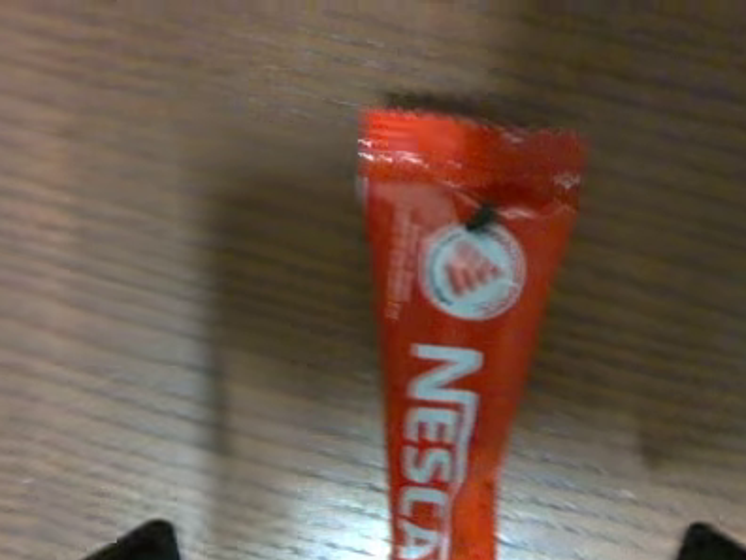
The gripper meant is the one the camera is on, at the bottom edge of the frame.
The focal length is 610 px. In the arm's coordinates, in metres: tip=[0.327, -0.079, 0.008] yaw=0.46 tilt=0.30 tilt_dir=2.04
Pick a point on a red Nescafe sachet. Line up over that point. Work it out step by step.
Red Nescafe sachet: pixel (456, 378)
Where the gripper would land: (416, 547)
Offset right in the image ≈ 0.006 m
Offset up in the image ≈ 0.027 m
Image right, in the arm's axes = (cos(yaw), sin(yaw)) = (cos(0.46), sin(0.46)) = (0.896, 0.444)
Image up, in the arm's axes = (-sin(yaw), cos(yaw)) = (-0.444, 0.896)
Move = offset right × image right + offset up × image up = 0.006 × (0.896, 0.444) + 0.027 × (-0.444, 0.896) = (-0.007, 0.027) m
Target = tip + move = (0.327, -0.079) + (-0.007, 0.027) = (0.320, -0.052) m
Length of the move = √((-0.007)² + 0.027²) = 0.028 m
Lined up already (within 0.02 m)? 0.028 ≥ 0.02, so no
